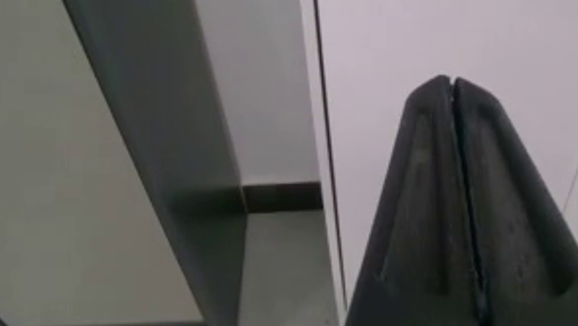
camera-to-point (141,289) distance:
0.907 m.
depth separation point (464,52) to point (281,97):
0.513 m.
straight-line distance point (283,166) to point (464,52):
0.678 m.
